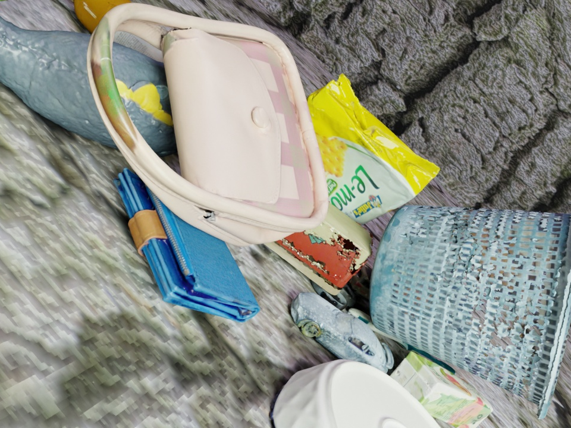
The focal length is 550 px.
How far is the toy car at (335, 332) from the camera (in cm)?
54.9
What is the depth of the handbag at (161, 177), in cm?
43.7
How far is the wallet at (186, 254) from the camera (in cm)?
45.2
